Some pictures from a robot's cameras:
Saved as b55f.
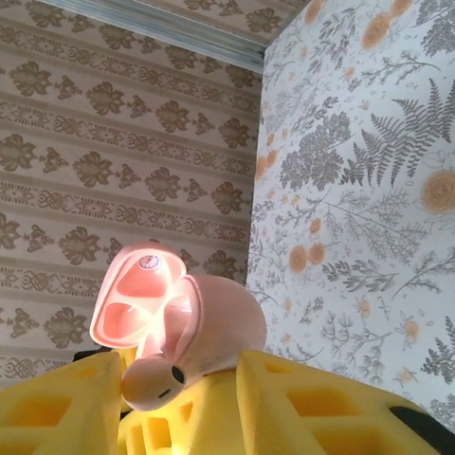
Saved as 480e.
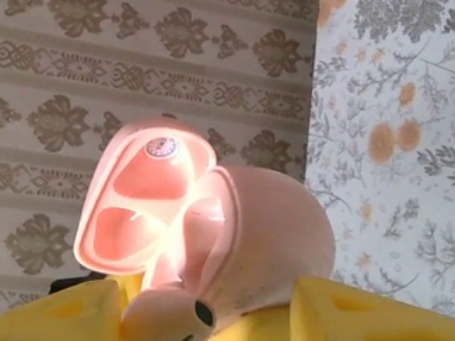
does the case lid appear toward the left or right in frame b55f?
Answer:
Left
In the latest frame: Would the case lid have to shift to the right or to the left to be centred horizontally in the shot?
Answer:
Right
